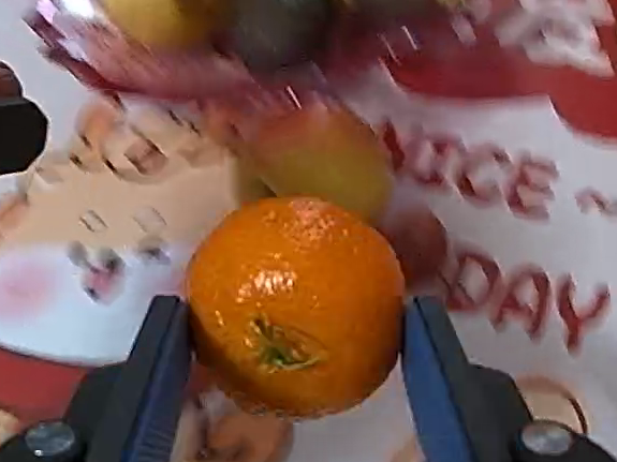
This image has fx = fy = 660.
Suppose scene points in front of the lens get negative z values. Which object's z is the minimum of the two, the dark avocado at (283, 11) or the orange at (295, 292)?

the dark avocado

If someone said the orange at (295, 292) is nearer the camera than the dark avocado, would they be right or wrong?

right

